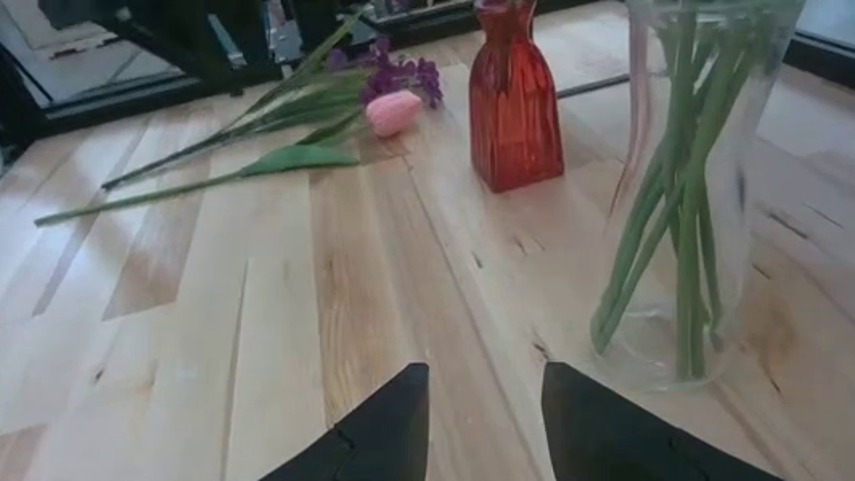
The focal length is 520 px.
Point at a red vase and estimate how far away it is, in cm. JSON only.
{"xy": [516, 127], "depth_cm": 32.9}
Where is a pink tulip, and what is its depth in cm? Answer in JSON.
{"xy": [391, 111], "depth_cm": 43.5}
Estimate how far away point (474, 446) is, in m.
0.21
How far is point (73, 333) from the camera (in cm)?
30.7
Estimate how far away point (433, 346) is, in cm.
25.2
